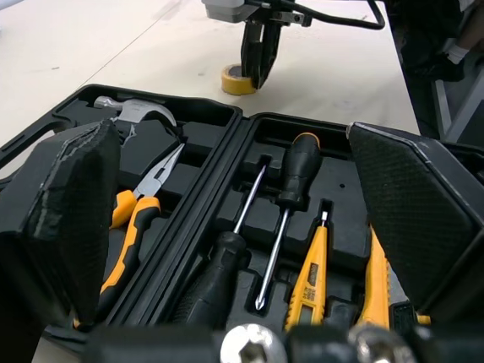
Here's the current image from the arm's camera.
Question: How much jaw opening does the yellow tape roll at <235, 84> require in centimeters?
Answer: Approximately 3.5 centimeters.

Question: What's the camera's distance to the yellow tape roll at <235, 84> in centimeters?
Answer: Approximately 38.3 centimeters.

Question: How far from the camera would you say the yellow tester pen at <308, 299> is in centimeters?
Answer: Approximately 18.8 centimeters.

